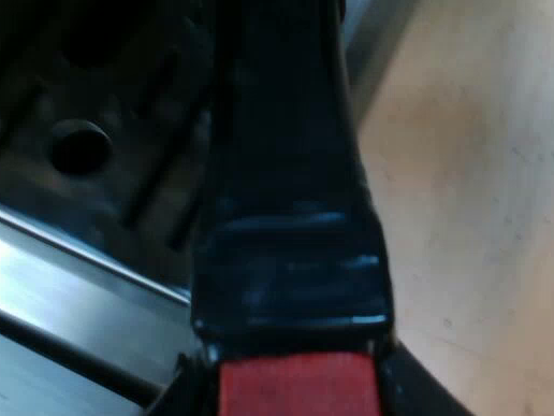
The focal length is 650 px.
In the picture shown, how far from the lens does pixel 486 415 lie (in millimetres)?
229

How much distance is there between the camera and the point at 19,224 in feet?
0.604

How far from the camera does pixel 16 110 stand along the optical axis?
0.202 m

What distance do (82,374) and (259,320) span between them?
102mm

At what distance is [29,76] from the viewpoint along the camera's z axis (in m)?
0.208

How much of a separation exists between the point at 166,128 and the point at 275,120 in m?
0.100

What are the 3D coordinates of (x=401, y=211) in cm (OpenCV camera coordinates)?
(5.0, 0.1, 26.5)

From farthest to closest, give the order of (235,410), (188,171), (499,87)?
1. (499,87)
2. (188,171)
3. (235,410)

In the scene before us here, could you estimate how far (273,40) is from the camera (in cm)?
12.1

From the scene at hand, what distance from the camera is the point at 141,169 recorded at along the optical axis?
197mm

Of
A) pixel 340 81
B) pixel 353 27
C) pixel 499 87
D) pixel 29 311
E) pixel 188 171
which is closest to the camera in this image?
pixel 340 81

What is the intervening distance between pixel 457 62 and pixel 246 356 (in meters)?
0.246

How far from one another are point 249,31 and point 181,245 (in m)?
0.081

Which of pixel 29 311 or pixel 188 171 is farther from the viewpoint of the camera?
pixel 188 171

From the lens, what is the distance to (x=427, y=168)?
276 mm

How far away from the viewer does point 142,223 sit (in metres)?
0.188

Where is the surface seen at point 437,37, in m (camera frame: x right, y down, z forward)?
(0.075, -0.079, 0.310)

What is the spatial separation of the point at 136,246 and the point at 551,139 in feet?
0.640

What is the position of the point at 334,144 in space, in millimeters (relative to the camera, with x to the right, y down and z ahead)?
(10, -11, 109)

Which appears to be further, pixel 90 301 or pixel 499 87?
pixel 499 87

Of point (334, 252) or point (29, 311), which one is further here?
point (29, 311)

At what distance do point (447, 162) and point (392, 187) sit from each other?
0.028m

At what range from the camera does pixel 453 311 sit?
0.809 feet
